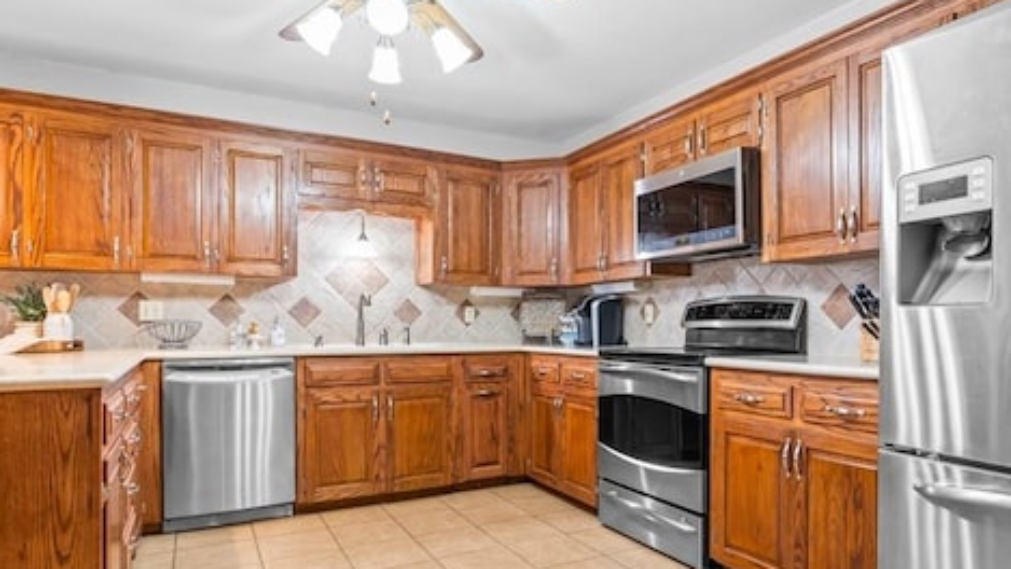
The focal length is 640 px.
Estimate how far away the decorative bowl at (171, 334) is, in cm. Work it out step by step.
Opposite edges: (140, 327), (201, 327)
Physical size ≈ 35.2 cm
Apparent size = 201 - 140 = 61 px
Depth = focal length * physical size / apparent size = 640 * 35.2 / 61 = 369.3 cm
